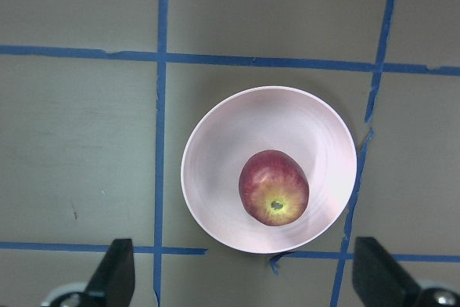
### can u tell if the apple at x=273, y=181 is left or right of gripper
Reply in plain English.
In this image, the apple at x=273, y=181 sits on the gripper's right.

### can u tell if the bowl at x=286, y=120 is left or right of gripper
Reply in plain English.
In this image, the bowl at x=286, y=120 sits on the gripper's right.

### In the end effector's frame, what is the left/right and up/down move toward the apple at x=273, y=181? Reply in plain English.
To center the apple at x=273, y=181 on the tool axis, the gripper moves 1.6 in to the right and 1.0 in down.

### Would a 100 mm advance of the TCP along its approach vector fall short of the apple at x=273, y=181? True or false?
True

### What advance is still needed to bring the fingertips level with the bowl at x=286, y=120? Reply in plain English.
Moving straight along its axis, the tool tip reaches the level of the bowl at x=286, y=120 after 10.4 in.

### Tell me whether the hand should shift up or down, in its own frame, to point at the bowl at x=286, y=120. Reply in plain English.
In the gripper frame, the vertical direction toward the bowl at x=286, y=120 is up.

